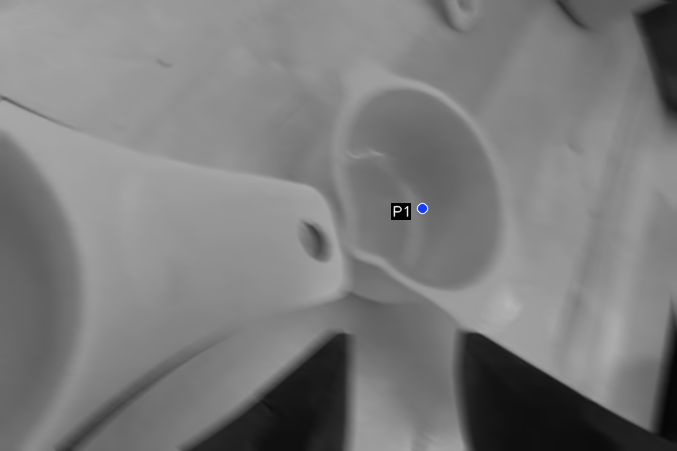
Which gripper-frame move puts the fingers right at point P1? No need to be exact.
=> Expressed in the hand's own frame, the displacement to point P1 is 2 cm right, 1 cm up and 10 cm forward.
